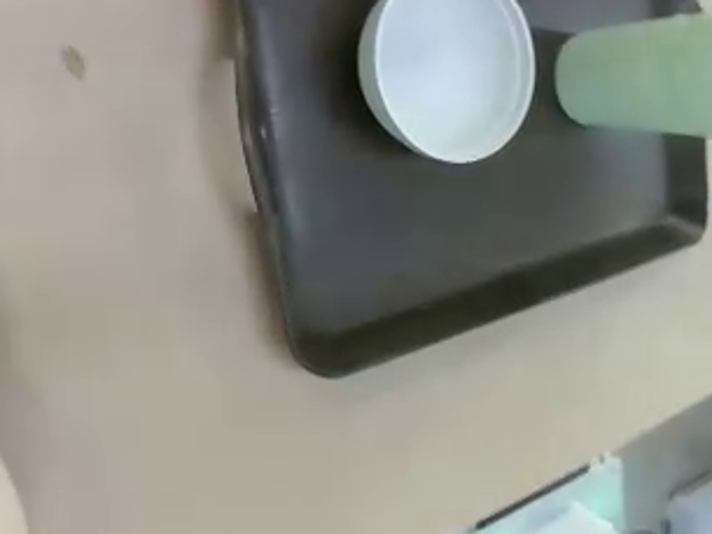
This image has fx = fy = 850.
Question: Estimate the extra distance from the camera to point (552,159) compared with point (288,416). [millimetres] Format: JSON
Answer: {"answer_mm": 81}

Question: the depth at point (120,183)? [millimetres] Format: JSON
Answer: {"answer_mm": 432}

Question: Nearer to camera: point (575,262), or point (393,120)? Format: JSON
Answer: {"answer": "point (393,120)"}

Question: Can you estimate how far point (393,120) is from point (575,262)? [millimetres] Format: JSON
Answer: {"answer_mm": 225}

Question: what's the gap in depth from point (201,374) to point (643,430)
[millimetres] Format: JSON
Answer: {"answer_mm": 221}

